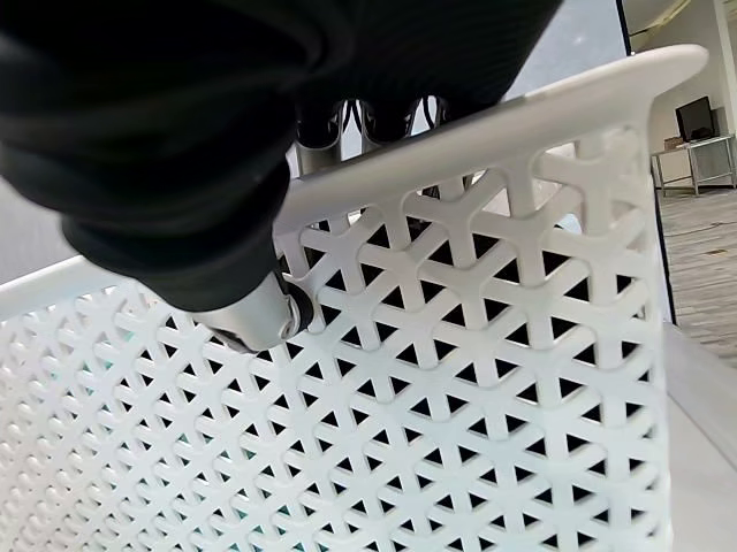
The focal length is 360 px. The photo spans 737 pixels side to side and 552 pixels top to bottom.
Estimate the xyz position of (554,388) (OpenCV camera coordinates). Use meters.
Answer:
(0.065, 0.030, 0.115)

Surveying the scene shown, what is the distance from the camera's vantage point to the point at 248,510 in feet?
0.524

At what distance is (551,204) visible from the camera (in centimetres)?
9.6

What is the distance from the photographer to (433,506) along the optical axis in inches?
5.46

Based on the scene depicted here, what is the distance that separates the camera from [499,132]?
0.088 m

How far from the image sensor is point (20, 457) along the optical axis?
18.4cm

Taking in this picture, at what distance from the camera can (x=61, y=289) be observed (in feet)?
0.451

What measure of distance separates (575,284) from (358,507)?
117 millimetres

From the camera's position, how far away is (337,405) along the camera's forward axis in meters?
0.132

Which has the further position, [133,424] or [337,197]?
[133,424]

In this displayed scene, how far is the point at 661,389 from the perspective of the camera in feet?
0.359

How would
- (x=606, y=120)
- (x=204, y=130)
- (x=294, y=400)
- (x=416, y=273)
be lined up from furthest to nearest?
(x=294, y=400)
(x=416, y=273)
(x=606, y=120)
(x=204, y=130)

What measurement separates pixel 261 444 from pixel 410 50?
5.52 inches

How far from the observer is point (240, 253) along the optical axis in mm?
67

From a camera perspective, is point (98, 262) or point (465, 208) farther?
point (465, 208)

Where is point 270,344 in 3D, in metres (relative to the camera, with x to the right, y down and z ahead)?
(-0.023, 0.015, 0.106)

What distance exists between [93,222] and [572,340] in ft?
0.395

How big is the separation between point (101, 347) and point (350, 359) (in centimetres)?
10.3

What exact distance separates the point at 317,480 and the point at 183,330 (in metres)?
0.079

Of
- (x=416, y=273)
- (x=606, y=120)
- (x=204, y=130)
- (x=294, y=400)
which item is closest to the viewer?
(x=204, y=130)

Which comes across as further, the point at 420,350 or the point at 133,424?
the point at 133,424

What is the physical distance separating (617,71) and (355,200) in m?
0.065

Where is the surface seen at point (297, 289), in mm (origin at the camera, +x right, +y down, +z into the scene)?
(-17, -1, 117)
